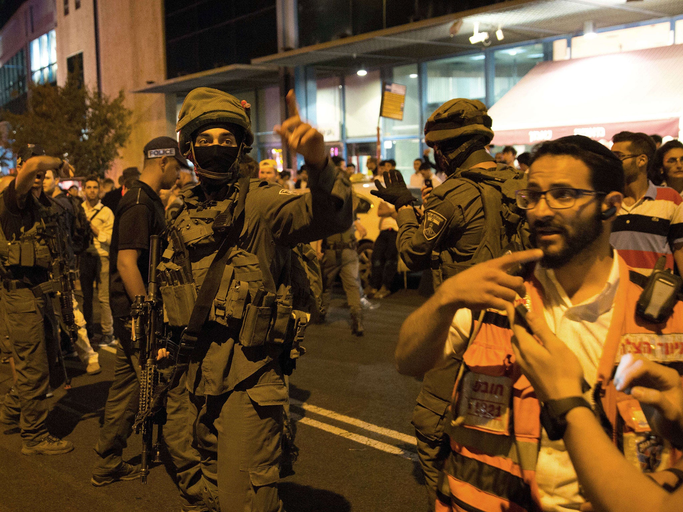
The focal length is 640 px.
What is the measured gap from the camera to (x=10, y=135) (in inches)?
1228

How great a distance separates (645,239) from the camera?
4.48m

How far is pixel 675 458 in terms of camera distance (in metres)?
1.62

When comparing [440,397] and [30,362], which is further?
[30,362]

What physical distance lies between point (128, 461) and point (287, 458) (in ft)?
4.45

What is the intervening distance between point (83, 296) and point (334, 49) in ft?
37.8

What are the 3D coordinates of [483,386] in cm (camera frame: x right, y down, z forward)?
(41, 38, 185)

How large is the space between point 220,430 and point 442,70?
17.1m

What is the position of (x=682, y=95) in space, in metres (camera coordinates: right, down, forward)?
(5.72, -2.70, 10.69)

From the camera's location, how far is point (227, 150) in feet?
10.0

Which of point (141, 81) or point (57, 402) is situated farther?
point (141, 81)

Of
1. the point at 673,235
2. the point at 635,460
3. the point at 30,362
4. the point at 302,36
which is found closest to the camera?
the point at 635,460

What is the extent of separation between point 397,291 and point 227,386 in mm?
9161

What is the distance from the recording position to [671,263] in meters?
4.59

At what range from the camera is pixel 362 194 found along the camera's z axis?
37.2ft

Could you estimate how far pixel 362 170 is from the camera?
21516 millimetres

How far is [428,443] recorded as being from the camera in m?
3.52

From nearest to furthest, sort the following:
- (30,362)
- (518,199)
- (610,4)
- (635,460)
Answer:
(635,460) < (518,199) < (30,362) < (610,4)

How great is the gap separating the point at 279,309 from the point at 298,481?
2061 millimetres

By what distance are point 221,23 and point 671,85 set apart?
1669 cm

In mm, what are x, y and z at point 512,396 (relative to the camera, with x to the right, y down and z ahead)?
(481, 396, 1793)

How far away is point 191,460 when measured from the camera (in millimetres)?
3703
